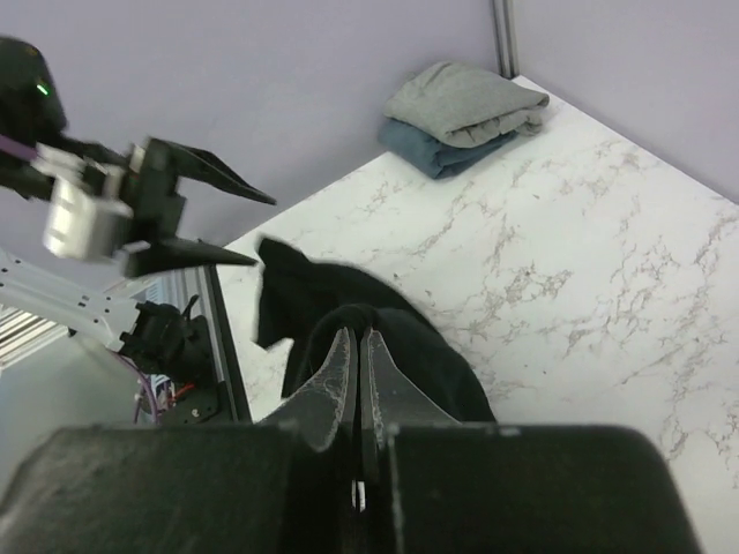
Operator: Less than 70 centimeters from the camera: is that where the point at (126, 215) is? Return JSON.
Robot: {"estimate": true}
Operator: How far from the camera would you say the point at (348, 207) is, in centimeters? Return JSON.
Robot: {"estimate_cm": 82.9}
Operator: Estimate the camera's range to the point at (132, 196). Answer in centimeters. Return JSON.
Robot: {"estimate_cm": 32.1}
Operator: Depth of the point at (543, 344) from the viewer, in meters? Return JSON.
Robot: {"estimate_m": 0.556}
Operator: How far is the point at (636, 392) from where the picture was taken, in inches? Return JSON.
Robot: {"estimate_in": 19.2}
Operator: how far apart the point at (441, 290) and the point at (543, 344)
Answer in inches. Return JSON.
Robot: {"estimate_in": 6.3}
